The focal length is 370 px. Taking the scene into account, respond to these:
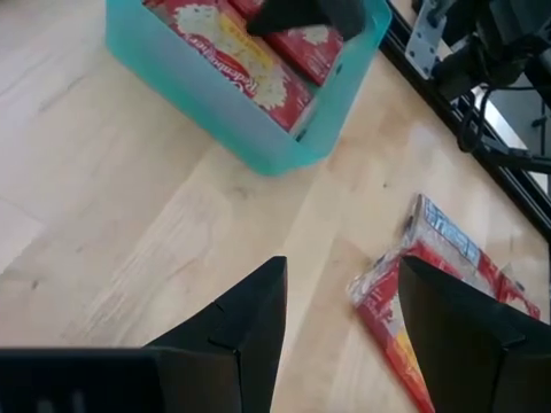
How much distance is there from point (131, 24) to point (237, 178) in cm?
12.8

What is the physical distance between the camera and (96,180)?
25.1 cm

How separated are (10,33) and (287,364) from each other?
291mm

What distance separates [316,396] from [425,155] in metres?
0.333

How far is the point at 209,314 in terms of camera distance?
70 millimetres

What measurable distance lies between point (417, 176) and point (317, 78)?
181mm

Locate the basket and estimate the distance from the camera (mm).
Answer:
(226, 115), 275 mm

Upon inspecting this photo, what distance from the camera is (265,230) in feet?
1.015

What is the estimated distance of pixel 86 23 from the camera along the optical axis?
0.280 m

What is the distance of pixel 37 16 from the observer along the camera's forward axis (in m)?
0.262

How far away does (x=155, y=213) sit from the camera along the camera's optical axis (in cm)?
26.5

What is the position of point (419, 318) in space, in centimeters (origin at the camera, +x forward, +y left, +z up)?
(8.6, -3.4, -2.7)

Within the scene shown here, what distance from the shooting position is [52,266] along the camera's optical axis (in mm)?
224

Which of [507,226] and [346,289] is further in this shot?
[507,226]

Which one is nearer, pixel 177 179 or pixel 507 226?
pixel 177 179

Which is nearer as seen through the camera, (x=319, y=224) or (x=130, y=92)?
(x=130, y=92)

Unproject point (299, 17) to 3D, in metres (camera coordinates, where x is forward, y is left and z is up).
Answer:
(0.307, -0.020, 0.156)

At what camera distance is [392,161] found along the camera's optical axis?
432 millimetres
